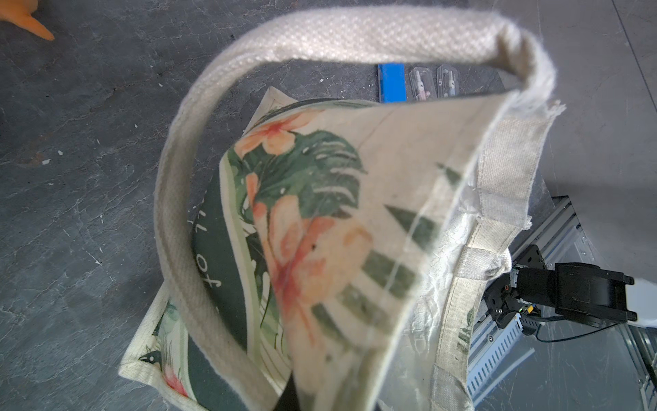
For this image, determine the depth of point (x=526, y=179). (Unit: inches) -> About 7.6in
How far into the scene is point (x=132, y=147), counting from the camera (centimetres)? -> About 27.0cm
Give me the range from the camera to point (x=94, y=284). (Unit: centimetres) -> About 24.1cm
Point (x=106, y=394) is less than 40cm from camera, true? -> Yes
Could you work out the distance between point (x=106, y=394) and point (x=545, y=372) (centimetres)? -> About 73.5cm
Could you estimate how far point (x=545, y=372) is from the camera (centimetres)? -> About 47.5cm
